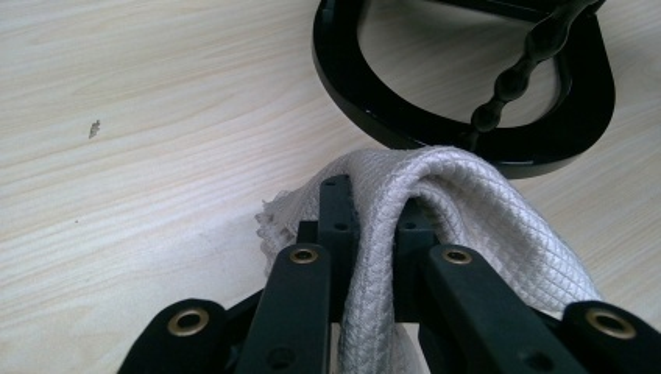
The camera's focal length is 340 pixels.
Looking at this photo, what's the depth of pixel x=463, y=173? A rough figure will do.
around 0.10 meters

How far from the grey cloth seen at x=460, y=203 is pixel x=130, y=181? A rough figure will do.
around 0.21 meters

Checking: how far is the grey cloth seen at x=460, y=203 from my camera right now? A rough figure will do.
around 0.11 meters

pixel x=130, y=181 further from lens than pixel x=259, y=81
no

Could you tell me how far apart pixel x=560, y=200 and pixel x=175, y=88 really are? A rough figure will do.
around 0.30 meters

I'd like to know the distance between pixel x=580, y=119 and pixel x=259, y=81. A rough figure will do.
around 0.26 meters

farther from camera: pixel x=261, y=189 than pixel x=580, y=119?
no

